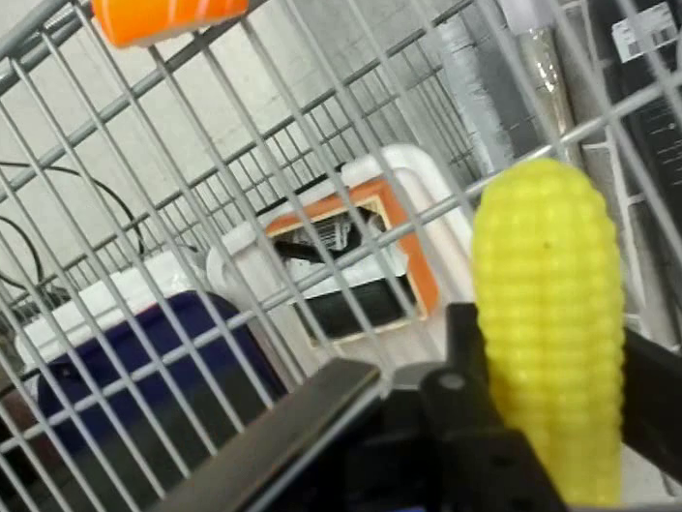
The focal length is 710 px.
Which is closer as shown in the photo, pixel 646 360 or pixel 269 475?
pixel 269 475

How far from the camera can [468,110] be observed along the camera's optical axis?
78.5 centimetres

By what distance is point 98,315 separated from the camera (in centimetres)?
88.6

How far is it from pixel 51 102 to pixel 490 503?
117.9cm

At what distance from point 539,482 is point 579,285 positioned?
5.3cm

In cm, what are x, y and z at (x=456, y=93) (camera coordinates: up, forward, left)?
(18.1, 79.0, -12.9)

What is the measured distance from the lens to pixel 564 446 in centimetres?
14.1

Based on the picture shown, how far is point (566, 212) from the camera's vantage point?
13.3 centimetres

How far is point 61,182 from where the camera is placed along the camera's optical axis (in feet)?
3.862

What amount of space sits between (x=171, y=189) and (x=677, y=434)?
103.2cm

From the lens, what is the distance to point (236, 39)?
1014mm

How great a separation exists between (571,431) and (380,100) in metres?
0.786

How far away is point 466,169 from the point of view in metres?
0.833

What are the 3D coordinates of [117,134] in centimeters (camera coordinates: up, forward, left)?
(18.4, 112.1, 33.5)

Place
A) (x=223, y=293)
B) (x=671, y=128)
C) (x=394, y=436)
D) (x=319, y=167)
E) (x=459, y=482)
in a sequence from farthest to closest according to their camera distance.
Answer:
(x=319, y=167)
(x=223, y=293)
(x=671, y=128)
(x=394, y=436)
(x=459, y=482)

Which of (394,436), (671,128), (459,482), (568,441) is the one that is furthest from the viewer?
(671,128)

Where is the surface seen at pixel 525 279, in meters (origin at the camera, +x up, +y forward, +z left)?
(-0.004, 0.134, -0.036)

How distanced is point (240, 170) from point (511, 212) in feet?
2.898

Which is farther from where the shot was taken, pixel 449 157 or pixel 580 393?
pixel 449 157

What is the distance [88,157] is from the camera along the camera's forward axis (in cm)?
114.6

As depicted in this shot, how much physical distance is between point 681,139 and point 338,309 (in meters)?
0.364

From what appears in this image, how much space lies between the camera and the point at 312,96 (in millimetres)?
995
